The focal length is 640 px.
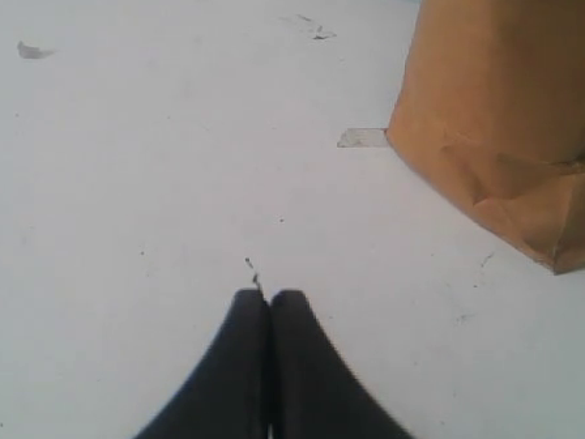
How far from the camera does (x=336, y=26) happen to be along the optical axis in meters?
0.534

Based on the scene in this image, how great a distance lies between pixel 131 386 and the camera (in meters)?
0.276

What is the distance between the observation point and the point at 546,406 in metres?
0.280

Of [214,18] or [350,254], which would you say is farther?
[214,18]

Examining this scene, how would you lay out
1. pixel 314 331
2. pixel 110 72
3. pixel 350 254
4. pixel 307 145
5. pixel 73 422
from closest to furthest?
pixel 314 331 < pixel 73 422 < pixel 350 254 < pixel 307 145 < pixel 110 72

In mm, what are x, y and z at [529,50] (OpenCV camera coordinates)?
(101, -73, 277)

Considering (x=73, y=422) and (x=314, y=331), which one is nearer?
(x=314, y=331)

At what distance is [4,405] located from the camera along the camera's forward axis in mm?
267

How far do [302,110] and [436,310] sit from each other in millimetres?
181

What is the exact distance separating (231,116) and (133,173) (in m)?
0.084

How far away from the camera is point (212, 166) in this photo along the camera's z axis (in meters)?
0.388

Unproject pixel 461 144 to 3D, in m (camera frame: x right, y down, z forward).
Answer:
(0.085, -0.038, 0.329)

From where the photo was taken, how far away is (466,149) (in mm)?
328

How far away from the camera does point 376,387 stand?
28.2cm

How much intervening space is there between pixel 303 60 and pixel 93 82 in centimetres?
15.9

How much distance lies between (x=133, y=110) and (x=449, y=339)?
0.255 metres

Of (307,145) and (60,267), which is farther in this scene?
(307,145)

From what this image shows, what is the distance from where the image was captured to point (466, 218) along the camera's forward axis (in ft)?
1.191

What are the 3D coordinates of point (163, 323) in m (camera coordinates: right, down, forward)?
(-0.060, 0.048, 0.301)

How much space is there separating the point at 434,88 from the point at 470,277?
0.321 ft

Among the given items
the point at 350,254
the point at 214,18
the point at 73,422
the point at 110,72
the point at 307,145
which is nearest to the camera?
the point at 73,422

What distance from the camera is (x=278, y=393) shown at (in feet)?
0.298

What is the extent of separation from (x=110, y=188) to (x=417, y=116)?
18.1 cm
